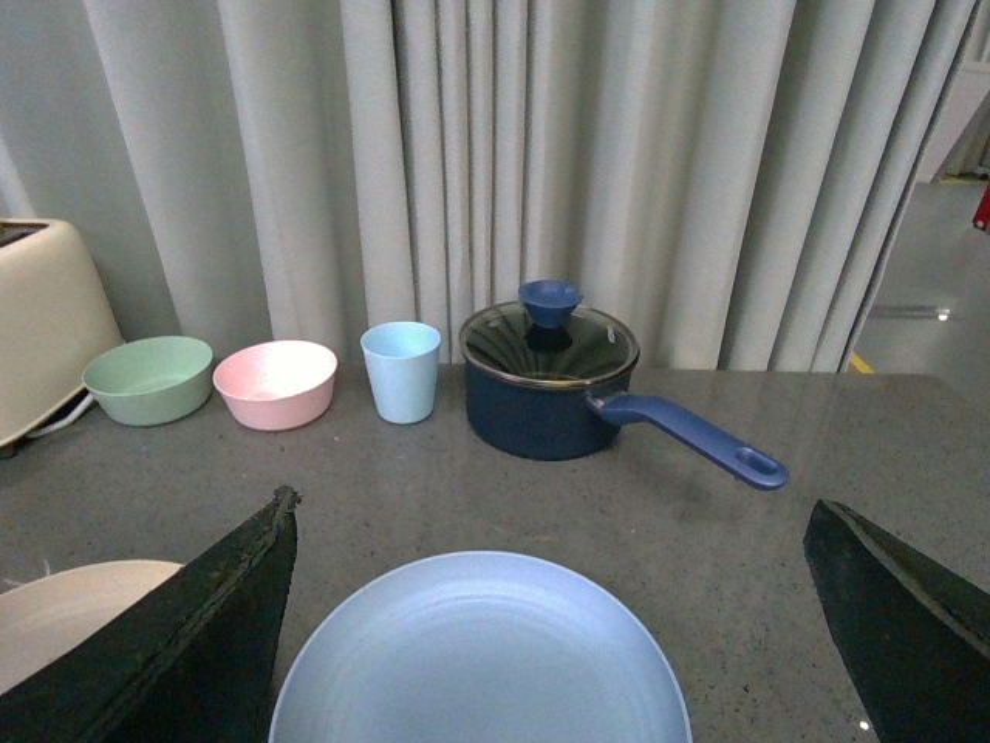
- How far across, left or right, is the pale plate @ <53, 612> from the jaws (meters)? Just the number. Positive means right.
= -0.293
- How far forward must the end effector still travel before its fingertips draw level with the pale plate @ <53, 612> (meters)? Just the number.
= 0.187
